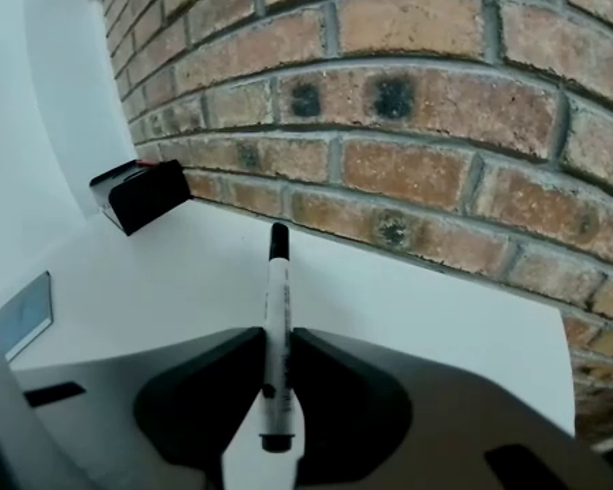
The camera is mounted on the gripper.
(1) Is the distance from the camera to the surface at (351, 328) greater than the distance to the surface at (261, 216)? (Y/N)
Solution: N
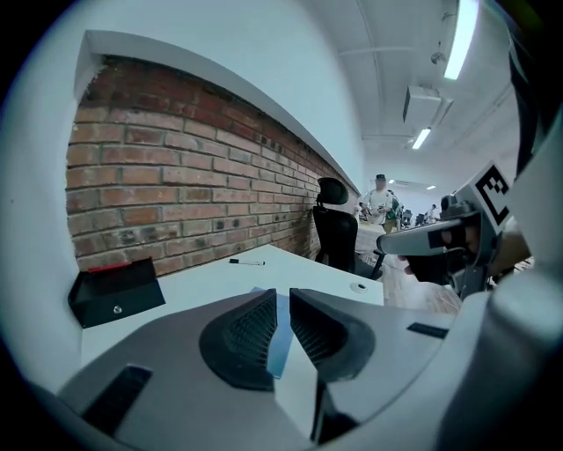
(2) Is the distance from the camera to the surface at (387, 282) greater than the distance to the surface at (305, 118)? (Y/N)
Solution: Y
